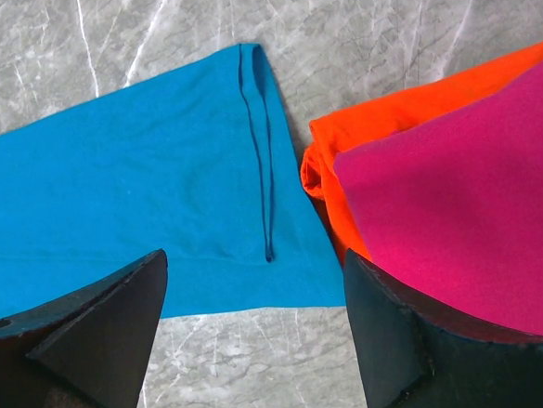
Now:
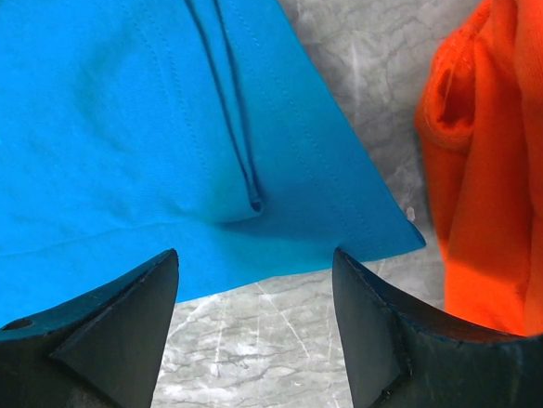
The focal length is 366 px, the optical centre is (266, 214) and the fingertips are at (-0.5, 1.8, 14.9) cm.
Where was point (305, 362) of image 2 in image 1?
[274, 358]
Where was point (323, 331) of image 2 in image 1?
[281, 331]
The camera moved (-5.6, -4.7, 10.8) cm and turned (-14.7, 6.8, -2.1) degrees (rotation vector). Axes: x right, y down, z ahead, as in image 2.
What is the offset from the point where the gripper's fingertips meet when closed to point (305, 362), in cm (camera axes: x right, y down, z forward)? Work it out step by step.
In image 1: (274, 358)
Lens distortion: small
Corrected for the turn = (274, 358) rotated by (14.7, -6.8, 2.1) degrees = (228, 257)
Shift in y = 257 - 362 = -105 px
Pixels from centre = 257 - 214 = 43 px
Depth = (focal length · move down - pixels from centre · move ahead) / shift = (366 · (-4.7) - 43 · 10.8) / (-105) = (-1720.2 - 464.4) / (-105) = -2184.6 / (-105) = 20.8 cm
Right of the camera = (x - centre x) · depth / focal length = (305 - 266) · 20.8 / 366 = 2.2 cm
Down from the camera = (y - centre y) · depth / focal length = (362 - 214) · 20.8 / 366 = 8.4 cm
From the fingertips = (right, down, depth) - fingertips = (2.2, 8.4, 20.8) - (-0.5, 1.8, 14.9) = (2.7, 6.6, 5.9) cm
Between the fingers? no
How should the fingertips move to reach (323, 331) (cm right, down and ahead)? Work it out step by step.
In image 1: (281, 331)
Lens distortion: small
Corrected for the turn = (281, 331) rotated by (14.7, -6.8, 2.1) degrees = (235, 233)
Shift in y = 233 - 331 = -98 px
Pixels from centre = 233 - 214 = 19 px
Depth = (focal length · move down - pixels from centre · move ahead) / shift = (366 · (-4.7) - 19 · 10.8) / (-98) = (-1720.2 - 205.2) / (-98) = -1925.4 / (-98) = 19.6 cm
Right of the camera = (x - centre x) · depth / focal length = (323 - 266) · 19.6 / 366 = 3.1 cm
Down from the camera = (y - centre y) · depth / focal length = (331 - 214) · 19.6 / 366 = 6.3 cm
From the fingertips = (right, down, depth) - fingertips = (3.1, 6.3, 19.6) - (-0.5, 1.8, 14.9) = (3.6, 4.5, 4.7) cm
Between the fingers? no
